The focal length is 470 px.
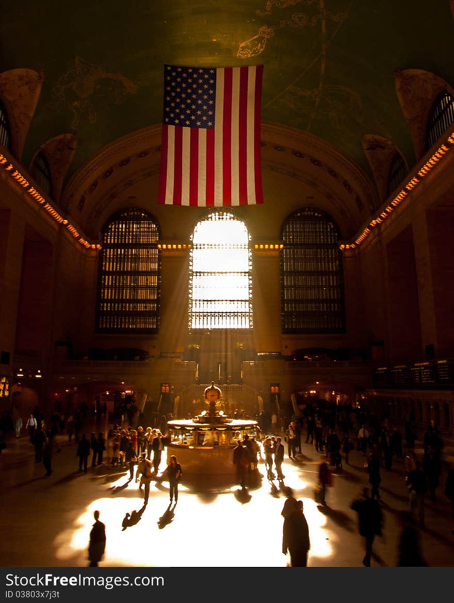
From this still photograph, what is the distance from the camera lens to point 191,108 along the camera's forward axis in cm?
1268

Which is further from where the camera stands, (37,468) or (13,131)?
(13,131)

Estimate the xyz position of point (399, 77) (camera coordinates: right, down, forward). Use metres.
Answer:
(6.88, -8.93, 18.78)

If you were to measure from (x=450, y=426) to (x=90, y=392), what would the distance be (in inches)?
752

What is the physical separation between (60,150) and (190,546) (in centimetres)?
2261

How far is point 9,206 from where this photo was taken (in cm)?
1947

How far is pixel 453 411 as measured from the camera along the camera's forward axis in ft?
48.7

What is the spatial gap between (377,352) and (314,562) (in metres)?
20.3

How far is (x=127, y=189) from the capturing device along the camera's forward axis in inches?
1216

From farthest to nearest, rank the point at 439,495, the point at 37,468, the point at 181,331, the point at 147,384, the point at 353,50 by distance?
the point at 181,331
the point at 147,384
the point at 353,50
the point at 37,468
the point at 439,495

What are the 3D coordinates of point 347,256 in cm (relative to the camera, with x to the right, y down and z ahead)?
(766, -283, 2986)

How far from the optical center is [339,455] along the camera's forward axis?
11.8 meters

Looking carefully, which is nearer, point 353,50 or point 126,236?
point 353,50

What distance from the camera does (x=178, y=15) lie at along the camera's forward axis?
18531 millimetres

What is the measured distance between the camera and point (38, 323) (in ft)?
79.8

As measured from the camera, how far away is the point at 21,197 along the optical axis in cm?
2066

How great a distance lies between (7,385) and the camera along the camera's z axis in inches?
762

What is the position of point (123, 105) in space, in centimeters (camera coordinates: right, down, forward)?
(-519, -983, 2367)

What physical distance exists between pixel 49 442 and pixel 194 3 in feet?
54.2

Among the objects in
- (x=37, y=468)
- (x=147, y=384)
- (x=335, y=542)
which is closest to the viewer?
(x=335, y=542)

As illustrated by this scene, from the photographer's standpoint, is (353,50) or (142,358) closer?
(353,50)

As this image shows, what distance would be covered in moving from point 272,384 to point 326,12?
16746 millimetres

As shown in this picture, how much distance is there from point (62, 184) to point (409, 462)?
75.9ft
